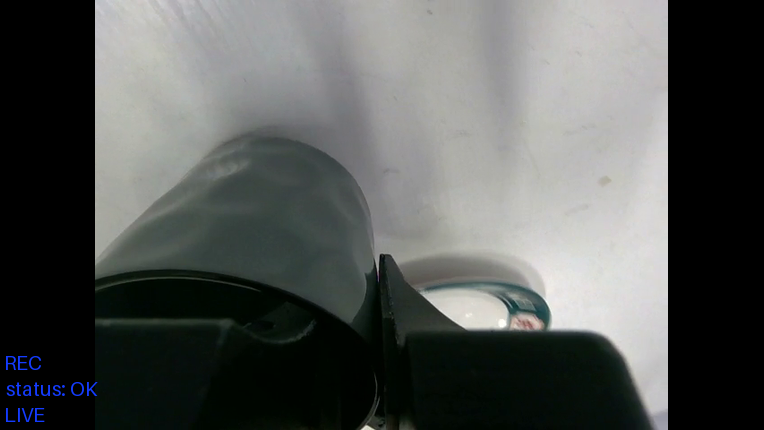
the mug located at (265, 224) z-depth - 3 inches
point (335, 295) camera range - 3 inches
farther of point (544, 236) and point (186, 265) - point (544, 236)
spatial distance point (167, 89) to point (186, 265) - 4 inches
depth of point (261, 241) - 3 inches
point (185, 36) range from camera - 5 inches
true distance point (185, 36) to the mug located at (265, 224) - 3 inches
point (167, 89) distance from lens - 5 inches
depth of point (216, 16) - 5 inches
